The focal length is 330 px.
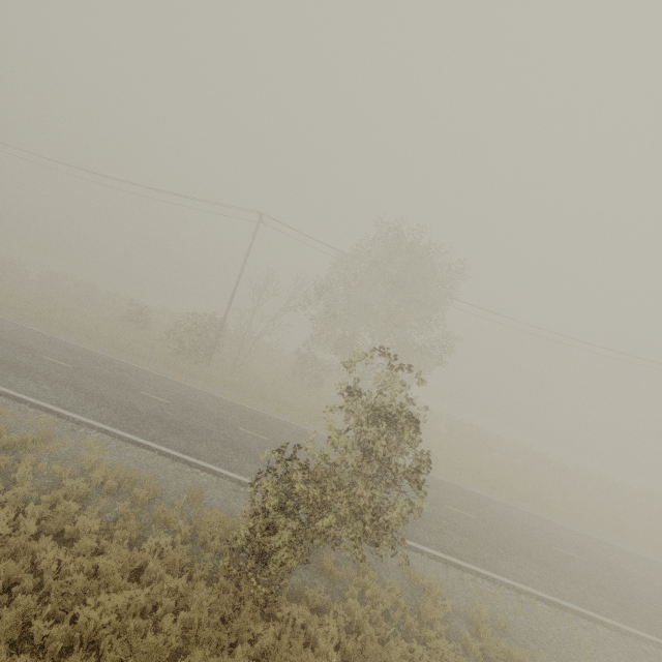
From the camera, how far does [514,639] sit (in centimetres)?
899

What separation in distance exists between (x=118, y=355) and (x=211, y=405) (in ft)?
26.3

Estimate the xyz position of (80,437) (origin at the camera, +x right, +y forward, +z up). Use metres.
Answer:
(-8.42, 11.11, -3.56)

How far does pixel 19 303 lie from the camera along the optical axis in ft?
72.9

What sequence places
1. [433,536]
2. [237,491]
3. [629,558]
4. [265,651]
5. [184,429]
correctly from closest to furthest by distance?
[265,651] → [237,491] → [433,536] → [184,429] → [629,558]

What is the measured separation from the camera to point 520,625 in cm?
961

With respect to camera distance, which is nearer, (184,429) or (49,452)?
(49,452)

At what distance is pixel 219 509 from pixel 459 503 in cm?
1146

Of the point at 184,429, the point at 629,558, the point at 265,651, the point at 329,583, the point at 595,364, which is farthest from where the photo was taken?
the point at 595,364

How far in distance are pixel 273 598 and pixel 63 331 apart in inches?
867

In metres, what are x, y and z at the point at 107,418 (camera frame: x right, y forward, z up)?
(-8.43, 12.46, -3.29)

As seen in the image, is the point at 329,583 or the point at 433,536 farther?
the point at 433,536

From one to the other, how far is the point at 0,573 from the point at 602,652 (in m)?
15.3

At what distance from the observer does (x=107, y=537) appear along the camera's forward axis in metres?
7.89

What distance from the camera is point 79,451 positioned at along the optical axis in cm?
1038

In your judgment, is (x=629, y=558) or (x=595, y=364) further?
(x=595, y=364)

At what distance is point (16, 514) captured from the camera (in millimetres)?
7715

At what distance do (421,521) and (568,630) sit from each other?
4956 millimetres

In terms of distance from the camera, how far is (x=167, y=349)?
2420cm

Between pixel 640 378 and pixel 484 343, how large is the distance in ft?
70.1
